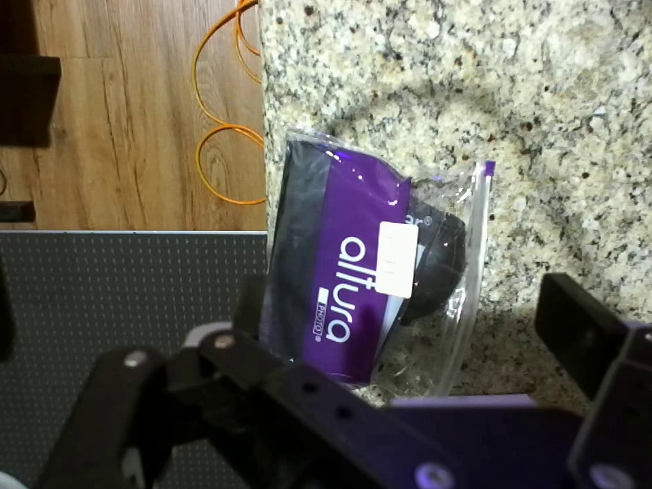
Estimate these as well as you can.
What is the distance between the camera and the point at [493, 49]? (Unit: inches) About 14.1 inches from the camera.
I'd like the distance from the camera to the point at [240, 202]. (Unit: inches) The depth is 49.6 inches.
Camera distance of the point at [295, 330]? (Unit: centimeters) Looks like 38.5 centimeters.
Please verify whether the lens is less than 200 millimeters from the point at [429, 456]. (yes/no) Yes
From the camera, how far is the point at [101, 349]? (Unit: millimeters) Somewhere near 1376 millimeters.
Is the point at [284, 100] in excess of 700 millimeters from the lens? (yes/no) No
